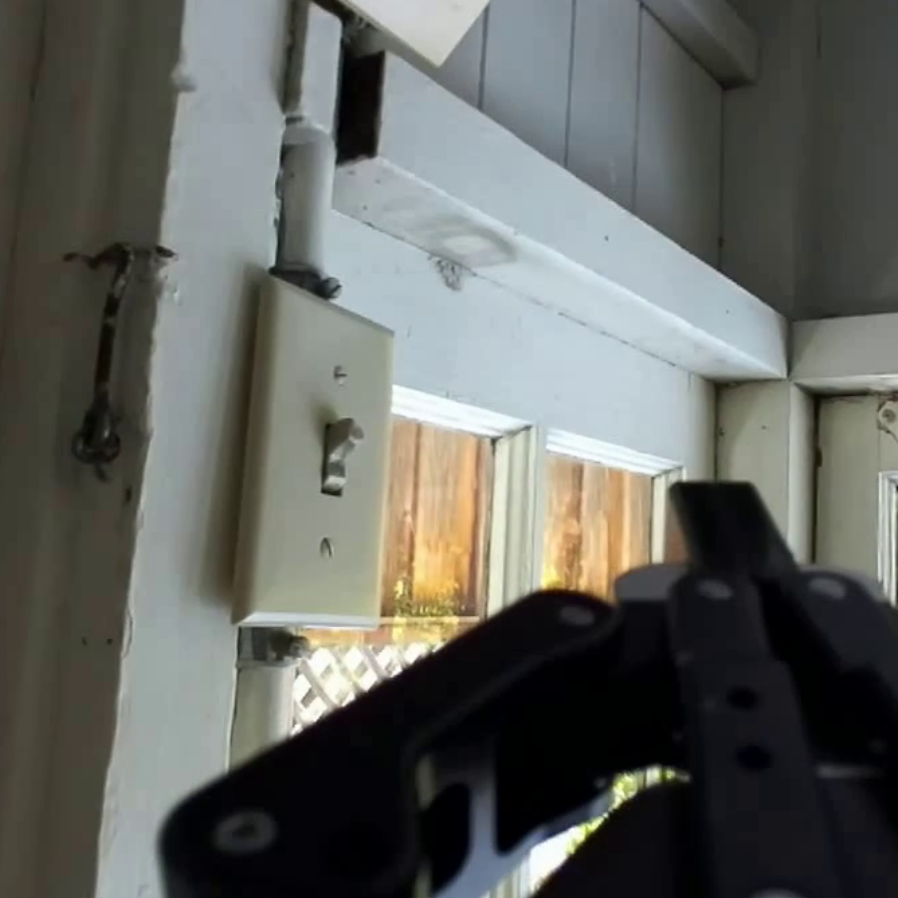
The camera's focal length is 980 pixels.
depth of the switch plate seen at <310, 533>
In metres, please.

Roughly 0.327 metres from the viewpoint.

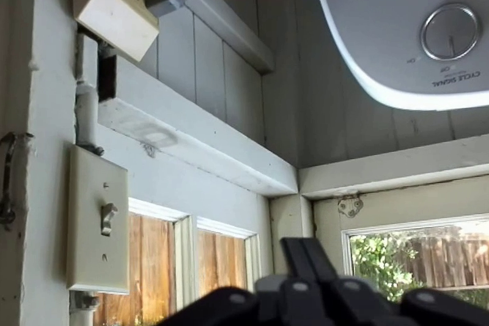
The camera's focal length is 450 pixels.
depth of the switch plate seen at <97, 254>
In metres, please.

Roughly 0.352 metres from the viewpoint.

